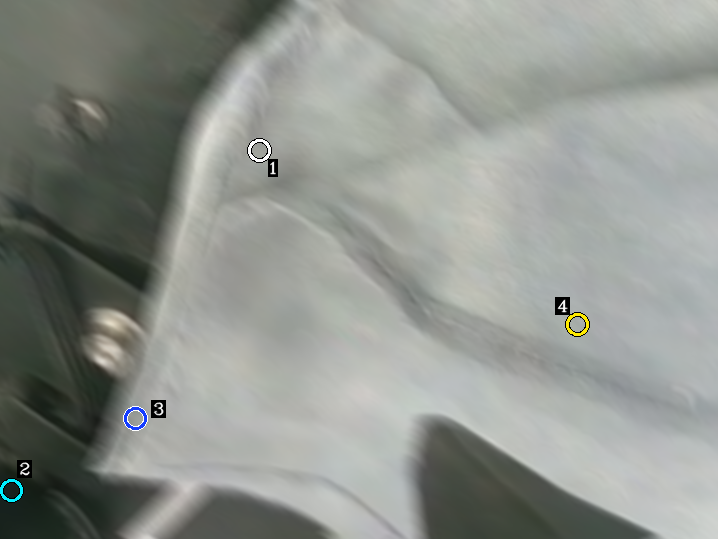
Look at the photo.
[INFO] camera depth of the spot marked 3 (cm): 23.1
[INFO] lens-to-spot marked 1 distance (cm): 18.3
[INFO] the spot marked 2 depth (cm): 23.5
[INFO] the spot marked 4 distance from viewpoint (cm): 19.9
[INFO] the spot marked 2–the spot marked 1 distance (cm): 11.6
